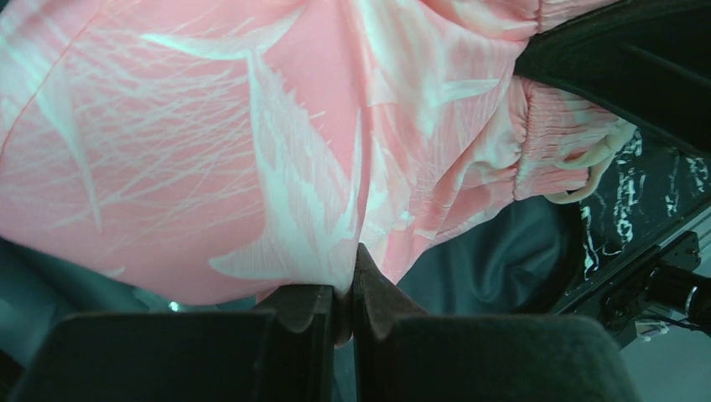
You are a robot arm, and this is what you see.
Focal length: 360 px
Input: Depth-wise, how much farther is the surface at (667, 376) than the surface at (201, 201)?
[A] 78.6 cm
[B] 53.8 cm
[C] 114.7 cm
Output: B
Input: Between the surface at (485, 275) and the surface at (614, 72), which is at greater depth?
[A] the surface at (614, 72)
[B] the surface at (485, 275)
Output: B
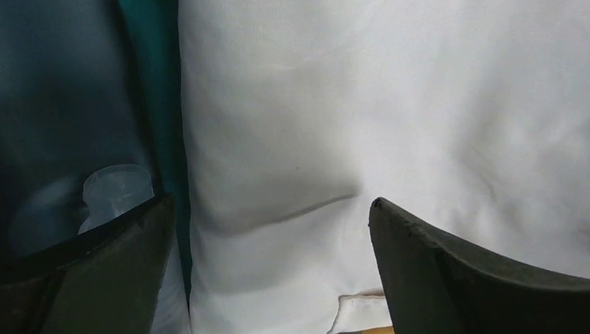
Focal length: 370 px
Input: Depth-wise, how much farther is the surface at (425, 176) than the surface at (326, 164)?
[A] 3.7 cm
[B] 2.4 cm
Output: A
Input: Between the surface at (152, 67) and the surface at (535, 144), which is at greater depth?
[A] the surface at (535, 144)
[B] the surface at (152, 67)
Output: A
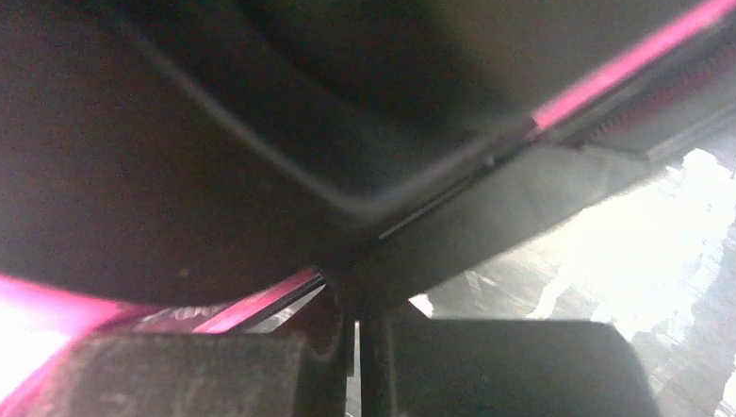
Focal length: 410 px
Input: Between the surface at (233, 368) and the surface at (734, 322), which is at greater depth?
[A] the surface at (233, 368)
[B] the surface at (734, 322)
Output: B
